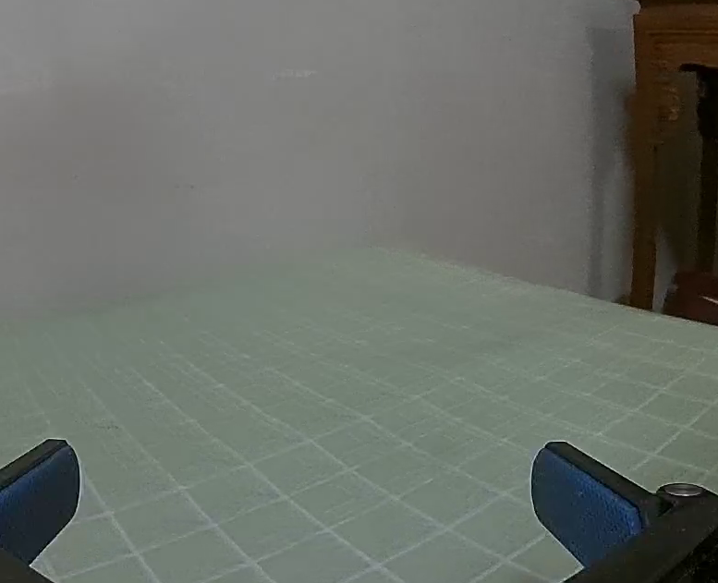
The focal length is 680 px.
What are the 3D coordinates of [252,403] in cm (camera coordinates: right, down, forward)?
(-6.2, 6.6, 40.3)

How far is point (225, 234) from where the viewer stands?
65.6cm

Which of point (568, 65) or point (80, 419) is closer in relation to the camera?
point (80, 419)

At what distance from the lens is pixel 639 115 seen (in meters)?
0.89

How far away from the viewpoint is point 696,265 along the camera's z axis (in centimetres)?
112.9

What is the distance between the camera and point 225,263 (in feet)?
2.17

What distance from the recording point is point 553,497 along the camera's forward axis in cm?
12.2

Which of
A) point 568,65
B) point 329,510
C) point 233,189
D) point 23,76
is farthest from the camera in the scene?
point 568,65

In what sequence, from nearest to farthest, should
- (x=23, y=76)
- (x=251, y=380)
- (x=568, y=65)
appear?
1. (x=251, y=380)
2. (x=23, y=76)
3. (x=568, y=65)

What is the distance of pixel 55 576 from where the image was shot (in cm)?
24.4

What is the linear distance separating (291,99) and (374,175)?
0.13m

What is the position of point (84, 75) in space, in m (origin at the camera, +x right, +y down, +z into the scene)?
(-0.235, -0.187, 0.545)

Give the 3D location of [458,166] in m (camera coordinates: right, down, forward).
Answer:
(0.122, -0.151, 0.830)

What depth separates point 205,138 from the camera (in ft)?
2.05

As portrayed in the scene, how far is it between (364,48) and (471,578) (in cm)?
60.0

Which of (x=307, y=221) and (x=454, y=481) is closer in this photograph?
(x=454, y=481)

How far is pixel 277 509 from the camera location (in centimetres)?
29.6

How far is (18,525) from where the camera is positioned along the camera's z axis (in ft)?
0.32

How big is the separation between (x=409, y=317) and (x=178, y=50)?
31.9 centimetres

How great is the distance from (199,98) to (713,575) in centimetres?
60.8

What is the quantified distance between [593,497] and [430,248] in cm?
72.2

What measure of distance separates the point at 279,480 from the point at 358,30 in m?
0.54
